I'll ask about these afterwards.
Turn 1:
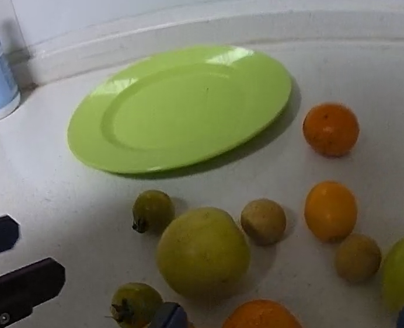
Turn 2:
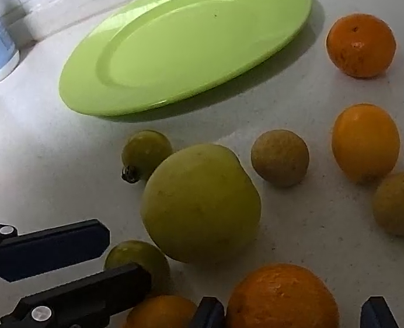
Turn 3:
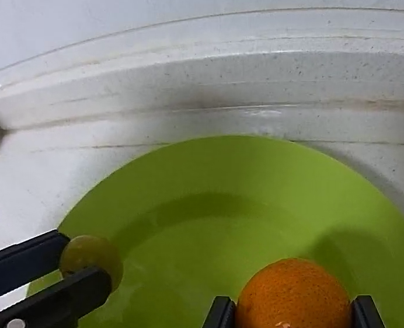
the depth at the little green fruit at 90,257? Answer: 0.155 metres.
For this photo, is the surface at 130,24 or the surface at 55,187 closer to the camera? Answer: That's the surface at 130,24.
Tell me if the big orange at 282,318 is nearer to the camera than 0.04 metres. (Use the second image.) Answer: no
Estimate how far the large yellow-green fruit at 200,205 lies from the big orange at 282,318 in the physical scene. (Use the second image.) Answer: Roughly 0.051 metres in a straight line.
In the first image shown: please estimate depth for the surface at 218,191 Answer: The depth is 0.260 metres.
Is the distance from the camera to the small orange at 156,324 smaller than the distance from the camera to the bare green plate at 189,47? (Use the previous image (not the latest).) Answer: yes
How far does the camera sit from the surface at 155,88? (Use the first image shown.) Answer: Maybe 0.394 metres.
